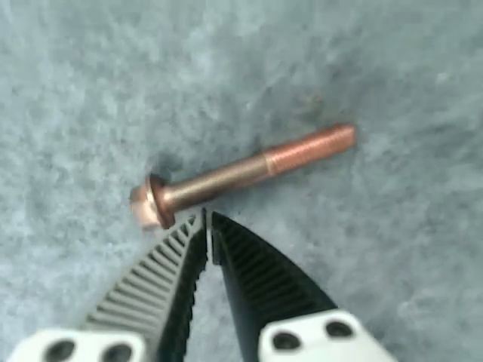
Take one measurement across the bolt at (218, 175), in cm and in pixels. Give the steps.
True size ~ 7.1 cm
Edge pixels: (134, 212), (317, 132)
Size in the image = sqrt((317 - 134)**2 + (212 - 132)**2) = 200 px
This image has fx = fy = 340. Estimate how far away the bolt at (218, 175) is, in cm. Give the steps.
Depth = focal length * true size / size in the image = 340 * 7.1 / 200 = 12.1 cm
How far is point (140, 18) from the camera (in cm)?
10.7
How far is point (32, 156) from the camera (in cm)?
12.6
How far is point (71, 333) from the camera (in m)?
0.071
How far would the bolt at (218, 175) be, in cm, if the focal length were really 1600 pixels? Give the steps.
Depth = focal length * true size / size in the image = 1600 * 7.1 / 200 = 56.8 cm
